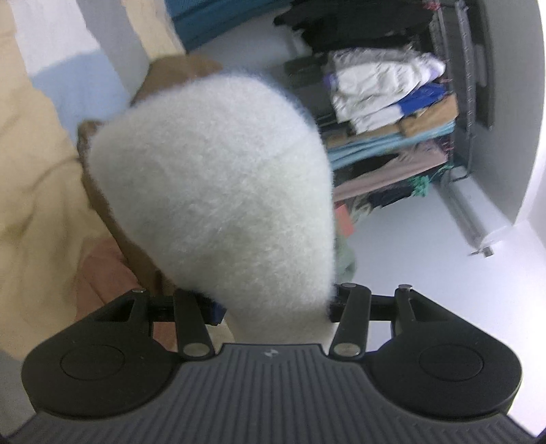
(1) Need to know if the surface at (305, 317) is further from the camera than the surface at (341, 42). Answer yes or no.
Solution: No
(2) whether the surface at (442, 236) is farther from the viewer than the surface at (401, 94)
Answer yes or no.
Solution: Yes
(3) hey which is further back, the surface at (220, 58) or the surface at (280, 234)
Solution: The surface at (220, 58) lies farther out.
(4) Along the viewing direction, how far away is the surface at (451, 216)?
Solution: Around 1.86 meters.
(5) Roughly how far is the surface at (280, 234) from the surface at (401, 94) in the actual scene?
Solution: Looks like 1.35 meters.
